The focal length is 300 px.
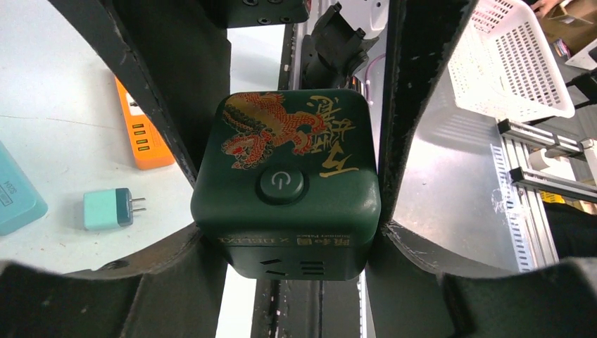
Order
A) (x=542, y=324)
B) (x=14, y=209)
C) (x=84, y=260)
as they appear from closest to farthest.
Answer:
(x=542, y=324)
(x=14, y=209)
(x=84, y=260)

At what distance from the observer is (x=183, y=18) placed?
101mm

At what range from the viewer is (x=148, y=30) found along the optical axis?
0.086m

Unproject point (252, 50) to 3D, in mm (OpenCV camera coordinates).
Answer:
(-84, -207, 524)

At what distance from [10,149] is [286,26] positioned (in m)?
0.459

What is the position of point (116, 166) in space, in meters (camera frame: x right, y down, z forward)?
(-0.230, -0.004, 0.376)

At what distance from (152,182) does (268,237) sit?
1.127ft

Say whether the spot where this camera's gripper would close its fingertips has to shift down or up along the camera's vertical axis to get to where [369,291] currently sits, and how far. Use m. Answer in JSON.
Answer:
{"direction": "down", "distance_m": 0.033}

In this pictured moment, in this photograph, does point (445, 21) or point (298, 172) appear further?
point (298, 172)

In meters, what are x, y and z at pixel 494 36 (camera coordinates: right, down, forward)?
(0.529, -0.363, 0.818)

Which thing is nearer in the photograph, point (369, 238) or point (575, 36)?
point (369, 238)

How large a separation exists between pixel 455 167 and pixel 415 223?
0.174 meters

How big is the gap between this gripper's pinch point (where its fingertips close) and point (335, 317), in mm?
311

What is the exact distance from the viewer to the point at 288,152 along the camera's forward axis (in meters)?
0.097

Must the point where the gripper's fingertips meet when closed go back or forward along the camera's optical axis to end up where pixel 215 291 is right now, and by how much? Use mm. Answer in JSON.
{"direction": "back", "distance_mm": 36}

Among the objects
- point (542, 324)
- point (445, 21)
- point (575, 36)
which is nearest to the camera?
point (542, 324)

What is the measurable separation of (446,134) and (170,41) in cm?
63.4

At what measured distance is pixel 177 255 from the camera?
0.082m

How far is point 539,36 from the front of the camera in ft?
2.380

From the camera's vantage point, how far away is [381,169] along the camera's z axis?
0.093 m

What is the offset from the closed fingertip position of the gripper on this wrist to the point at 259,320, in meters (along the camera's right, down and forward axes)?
(-0.049, 0.167, 0.223)

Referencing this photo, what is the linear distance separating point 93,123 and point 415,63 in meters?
0.431

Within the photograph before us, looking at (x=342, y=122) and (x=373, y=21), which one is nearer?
(x=342, y=122)

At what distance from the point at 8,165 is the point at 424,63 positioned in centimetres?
41.1

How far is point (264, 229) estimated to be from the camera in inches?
3.45

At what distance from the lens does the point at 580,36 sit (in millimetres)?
2734

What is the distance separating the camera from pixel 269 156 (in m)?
0.097
